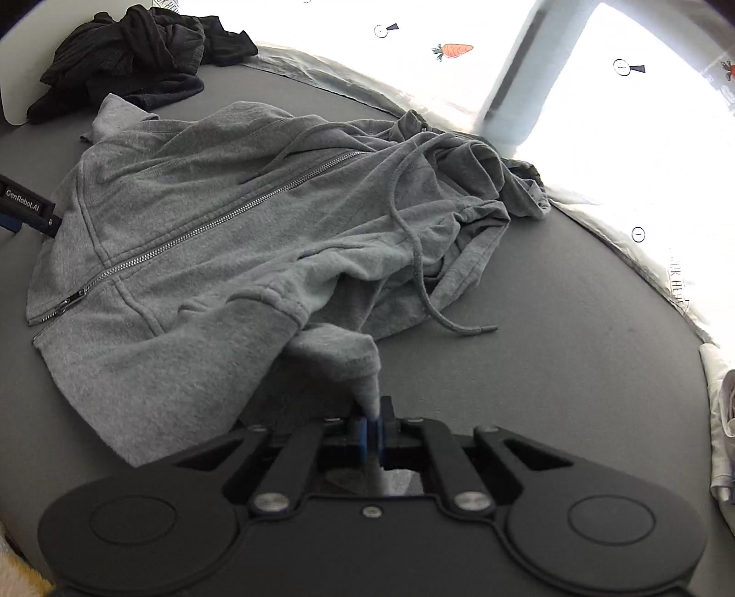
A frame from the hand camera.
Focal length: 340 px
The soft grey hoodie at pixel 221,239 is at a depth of 10 in.
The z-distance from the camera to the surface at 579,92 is 14 in.
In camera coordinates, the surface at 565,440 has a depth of 9 in.
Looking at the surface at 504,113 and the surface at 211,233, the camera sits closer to the surface at 211,233.
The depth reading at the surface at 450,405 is 9 in.
